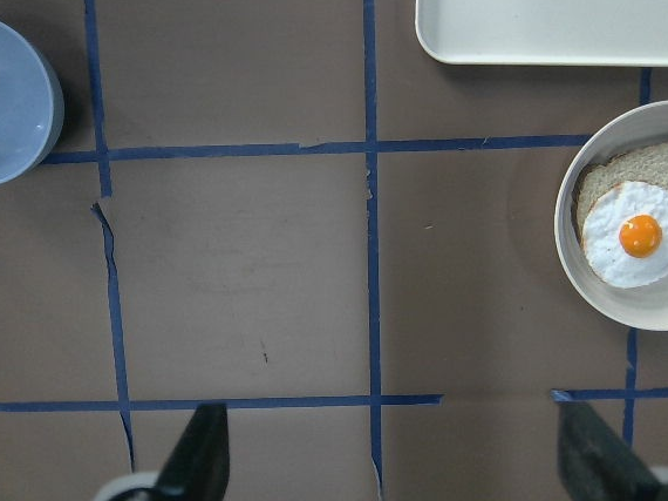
the fried egg near (636, 225) forward separation from the fingertips along the tool axis (centimeters) = 30
the fried egg near (636, 225) up/down offset (gripper frame) (centimeters) = up: 2
the fried egg near (636, 225) lateral position vs fingertips (centimeters) = right: 23
